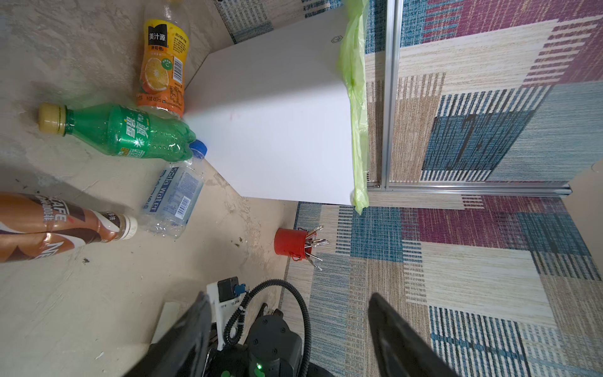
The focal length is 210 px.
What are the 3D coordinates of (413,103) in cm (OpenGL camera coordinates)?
(35.7, 21.2, -60.6)

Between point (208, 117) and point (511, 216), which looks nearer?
point (208, 117)

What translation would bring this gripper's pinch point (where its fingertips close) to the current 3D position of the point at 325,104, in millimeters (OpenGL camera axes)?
(45, 141, -165)

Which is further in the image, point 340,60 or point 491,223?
point 491,223

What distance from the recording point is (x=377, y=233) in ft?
2.82

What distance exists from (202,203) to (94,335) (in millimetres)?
235

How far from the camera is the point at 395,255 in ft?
2.60

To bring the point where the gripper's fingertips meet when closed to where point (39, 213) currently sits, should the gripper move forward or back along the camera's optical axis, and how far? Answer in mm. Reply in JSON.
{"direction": "forward", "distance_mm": 99}

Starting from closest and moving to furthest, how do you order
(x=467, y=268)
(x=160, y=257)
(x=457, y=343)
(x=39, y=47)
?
(x=39, y=47), (x=160, y=257), (x=457, y=343), (x=467, y=268)

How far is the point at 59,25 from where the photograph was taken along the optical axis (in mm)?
246

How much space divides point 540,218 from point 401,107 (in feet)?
1.98

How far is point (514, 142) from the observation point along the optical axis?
624 mm

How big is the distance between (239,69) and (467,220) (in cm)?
90.4

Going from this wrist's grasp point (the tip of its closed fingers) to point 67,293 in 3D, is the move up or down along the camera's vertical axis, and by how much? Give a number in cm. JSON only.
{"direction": "down", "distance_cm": 7.3}

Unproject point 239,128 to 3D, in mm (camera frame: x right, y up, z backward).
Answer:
(-80, 80, -335)

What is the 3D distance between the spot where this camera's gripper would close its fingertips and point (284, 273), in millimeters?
812

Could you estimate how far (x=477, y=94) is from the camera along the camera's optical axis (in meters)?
0.54

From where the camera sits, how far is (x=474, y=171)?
75.5 cm

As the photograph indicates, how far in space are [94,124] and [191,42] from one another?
10.57 inches

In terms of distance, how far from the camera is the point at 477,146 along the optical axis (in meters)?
0.66

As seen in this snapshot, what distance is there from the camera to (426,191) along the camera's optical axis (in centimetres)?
87.1

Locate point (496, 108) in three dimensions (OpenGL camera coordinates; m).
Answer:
(0.547, 0.182, -0.557)

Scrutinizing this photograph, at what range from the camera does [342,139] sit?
29.9 centimetres

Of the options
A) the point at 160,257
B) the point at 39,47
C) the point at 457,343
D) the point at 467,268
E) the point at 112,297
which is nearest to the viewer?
the point at 39,47

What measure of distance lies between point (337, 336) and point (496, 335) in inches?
17.84

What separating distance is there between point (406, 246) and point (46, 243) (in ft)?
3.00

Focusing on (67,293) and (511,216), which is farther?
(511,216)
